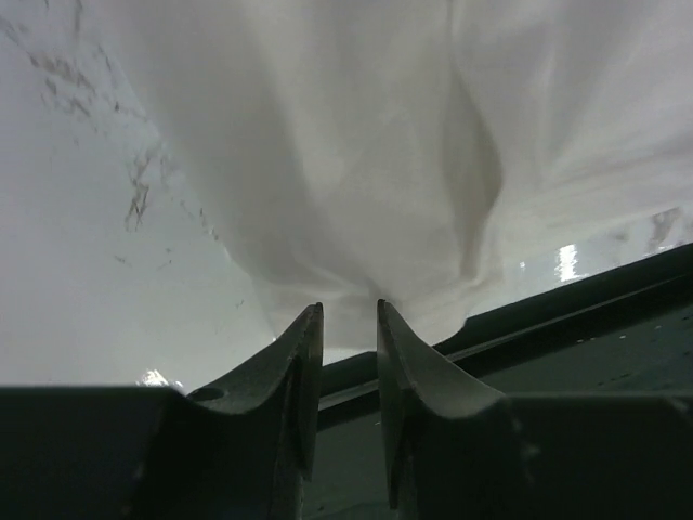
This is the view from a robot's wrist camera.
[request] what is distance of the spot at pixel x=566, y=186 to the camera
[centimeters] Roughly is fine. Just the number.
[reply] 17
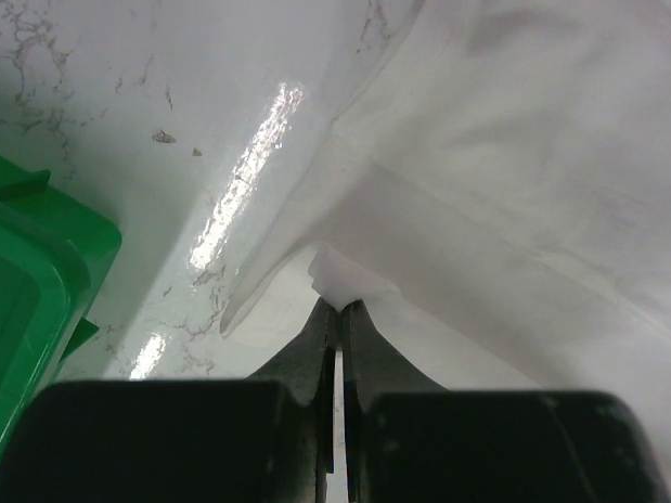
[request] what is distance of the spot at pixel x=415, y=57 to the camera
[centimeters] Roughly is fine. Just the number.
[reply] 17
